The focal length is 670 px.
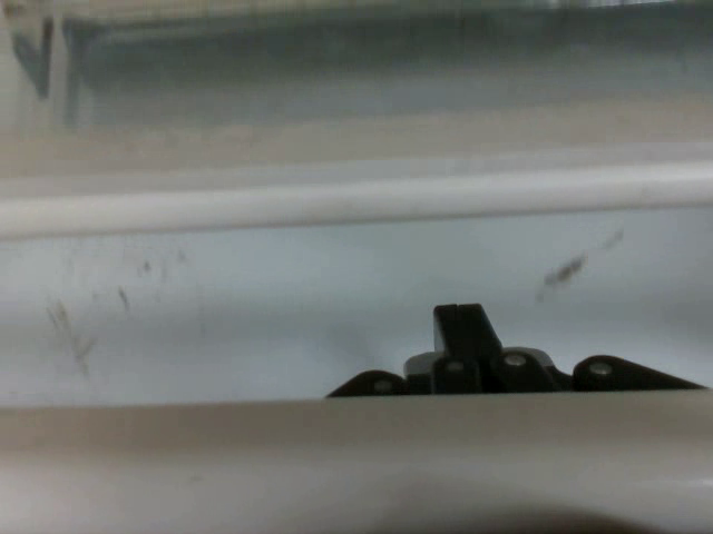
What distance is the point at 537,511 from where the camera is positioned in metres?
0.10

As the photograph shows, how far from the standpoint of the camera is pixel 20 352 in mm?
291

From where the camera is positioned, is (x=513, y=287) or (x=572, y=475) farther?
(x=513, y=287)

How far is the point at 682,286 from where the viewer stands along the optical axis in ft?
0.90

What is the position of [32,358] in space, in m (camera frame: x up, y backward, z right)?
(-0.040, -0.290, -0.138)

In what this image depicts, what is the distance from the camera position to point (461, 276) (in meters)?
0.29

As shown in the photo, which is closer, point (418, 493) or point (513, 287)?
point (418, 493)

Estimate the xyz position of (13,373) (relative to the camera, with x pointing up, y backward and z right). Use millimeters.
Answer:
(-46, -288, -145)

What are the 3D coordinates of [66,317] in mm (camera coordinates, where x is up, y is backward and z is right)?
(-22, -294, -126)

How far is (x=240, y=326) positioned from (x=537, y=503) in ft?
0.65

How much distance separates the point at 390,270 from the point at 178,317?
0.09 metres

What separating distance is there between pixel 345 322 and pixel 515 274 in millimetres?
79

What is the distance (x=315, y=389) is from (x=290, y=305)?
0.04 metres

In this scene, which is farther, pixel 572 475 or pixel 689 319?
pixel 689 319

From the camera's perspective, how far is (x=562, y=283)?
0.29 meters

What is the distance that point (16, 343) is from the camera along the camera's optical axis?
292 millimetres

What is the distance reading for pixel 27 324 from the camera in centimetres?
29.5

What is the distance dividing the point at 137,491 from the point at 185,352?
7.24 inches

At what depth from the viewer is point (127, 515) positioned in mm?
104

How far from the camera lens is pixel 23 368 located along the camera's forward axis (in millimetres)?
289
